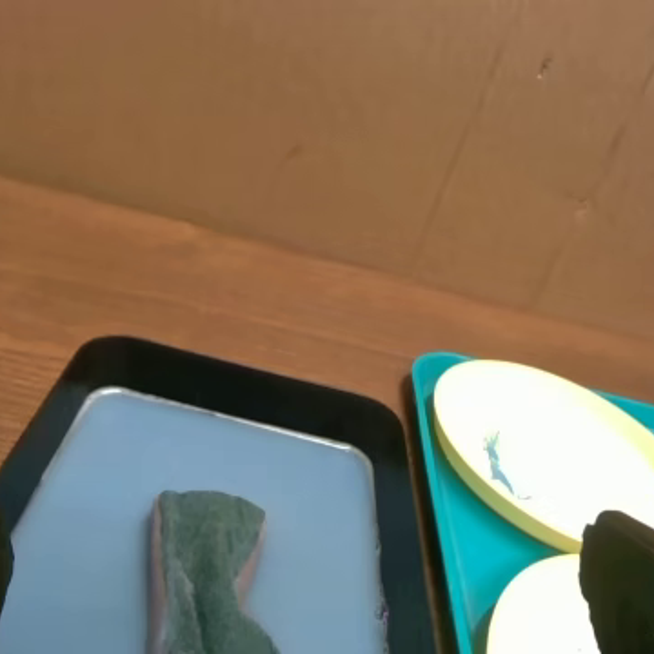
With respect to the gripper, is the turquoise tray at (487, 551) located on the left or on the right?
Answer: right
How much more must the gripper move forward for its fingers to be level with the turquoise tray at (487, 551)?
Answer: roughly 168 millimeters
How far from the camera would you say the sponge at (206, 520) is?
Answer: roughly 262 millimeters
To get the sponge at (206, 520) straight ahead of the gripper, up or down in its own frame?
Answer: down
